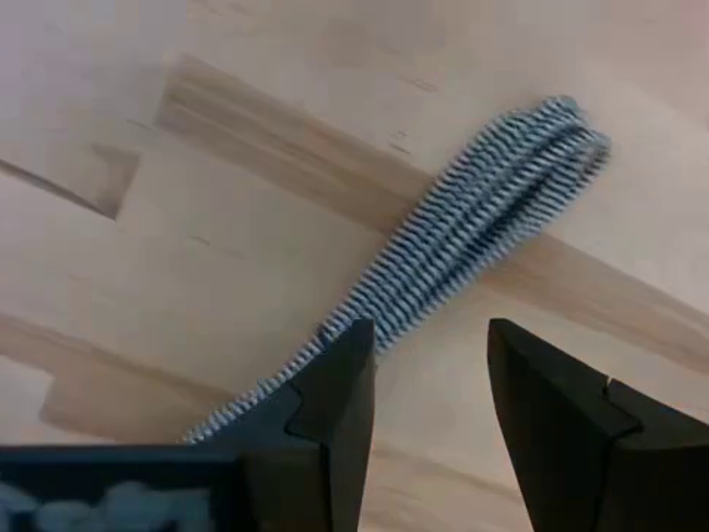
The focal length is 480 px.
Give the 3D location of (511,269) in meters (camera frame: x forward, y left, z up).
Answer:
(0.121, -0.041, -0.001)

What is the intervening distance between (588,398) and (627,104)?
83 millimetres

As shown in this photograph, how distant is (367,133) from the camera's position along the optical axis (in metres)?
0.115

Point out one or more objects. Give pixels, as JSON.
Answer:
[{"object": "black-and-white striped cable", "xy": [476, 222]}]

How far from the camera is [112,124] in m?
0.116

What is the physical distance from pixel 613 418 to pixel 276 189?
0.087m

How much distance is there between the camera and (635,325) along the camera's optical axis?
12.4 cm

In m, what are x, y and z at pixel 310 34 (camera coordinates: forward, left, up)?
(0.111, 0.010, 0.053)

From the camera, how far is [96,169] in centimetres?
11.7

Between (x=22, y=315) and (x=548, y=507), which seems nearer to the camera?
(x=548, y=507)

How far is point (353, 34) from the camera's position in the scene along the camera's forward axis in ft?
0.365

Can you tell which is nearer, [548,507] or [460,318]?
[548,507]

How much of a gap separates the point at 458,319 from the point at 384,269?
0.94 inches

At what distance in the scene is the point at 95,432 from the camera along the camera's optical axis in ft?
0.426

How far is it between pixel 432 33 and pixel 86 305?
0.349 feet

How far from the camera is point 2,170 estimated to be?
11.8 centimetres

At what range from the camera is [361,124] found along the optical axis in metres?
0.115
